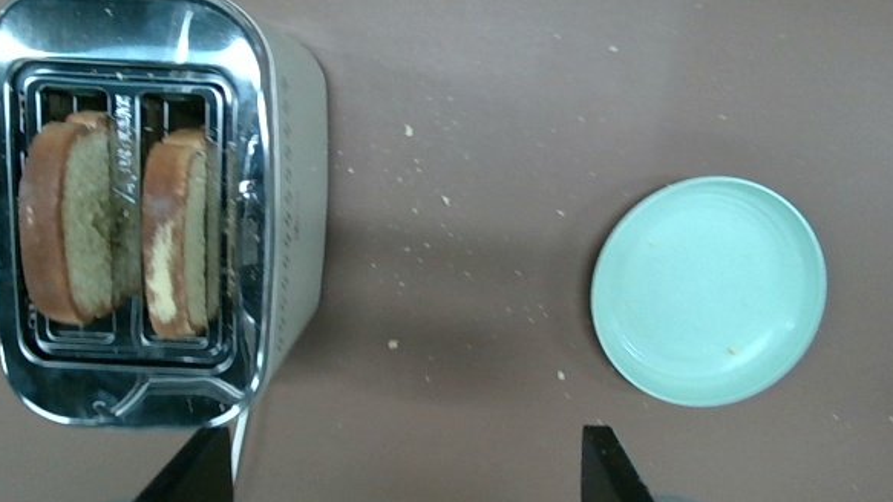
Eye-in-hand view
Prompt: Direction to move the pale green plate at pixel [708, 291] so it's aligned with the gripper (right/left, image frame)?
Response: Left

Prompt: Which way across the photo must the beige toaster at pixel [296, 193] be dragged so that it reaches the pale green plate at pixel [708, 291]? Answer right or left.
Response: Right

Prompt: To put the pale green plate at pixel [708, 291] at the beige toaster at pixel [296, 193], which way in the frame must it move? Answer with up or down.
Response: Up

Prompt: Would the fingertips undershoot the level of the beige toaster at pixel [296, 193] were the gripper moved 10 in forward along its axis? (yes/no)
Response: No

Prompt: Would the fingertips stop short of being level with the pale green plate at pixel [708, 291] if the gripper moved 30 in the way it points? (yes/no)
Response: No

